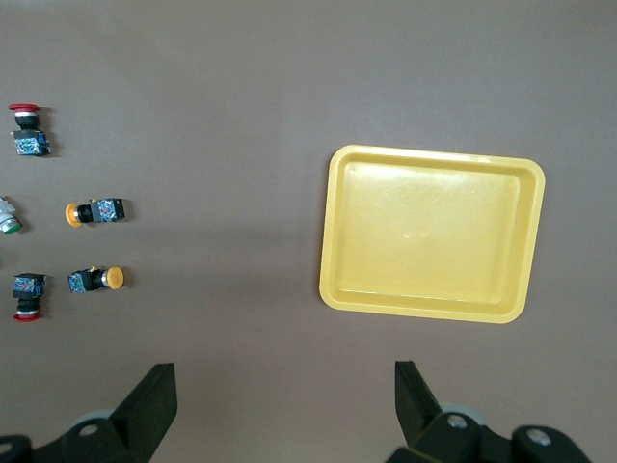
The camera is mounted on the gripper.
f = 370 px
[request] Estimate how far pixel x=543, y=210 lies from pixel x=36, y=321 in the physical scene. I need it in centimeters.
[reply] 89.2 cm.
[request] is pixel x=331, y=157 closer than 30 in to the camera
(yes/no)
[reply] Yes.
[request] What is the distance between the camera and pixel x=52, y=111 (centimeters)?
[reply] 61.0 cm.
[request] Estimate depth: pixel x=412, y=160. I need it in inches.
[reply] 23.1 in.
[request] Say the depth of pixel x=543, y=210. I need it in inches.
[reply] 23.6 in.
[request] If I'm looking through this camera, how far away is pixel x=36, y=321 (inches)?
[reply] 26.1 in.
